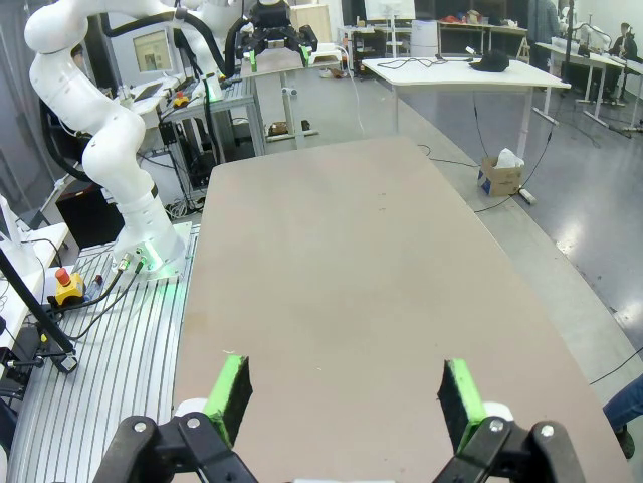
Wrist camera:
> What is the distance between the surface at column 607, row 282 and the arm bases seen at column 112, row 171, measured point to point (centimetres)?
Approx. 236.4cm.
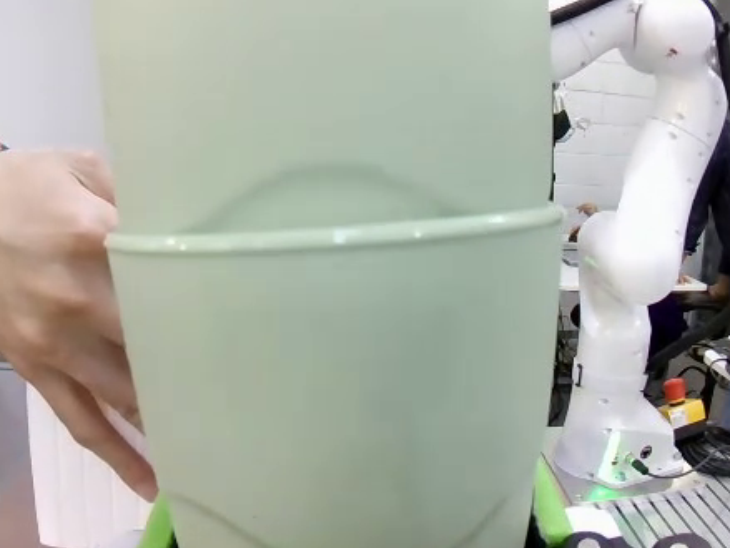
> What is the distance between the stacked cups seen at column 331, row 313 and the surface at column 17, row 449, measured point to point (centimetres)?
Approx. 246.9cm.
